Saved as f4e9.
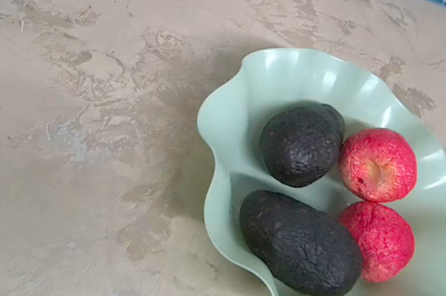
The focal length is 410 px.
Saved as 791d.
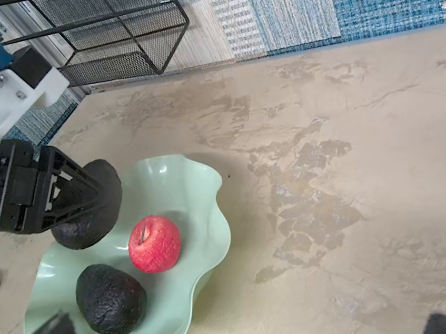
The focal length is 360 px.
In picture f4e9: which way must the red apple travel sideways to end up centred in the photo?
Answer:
Left
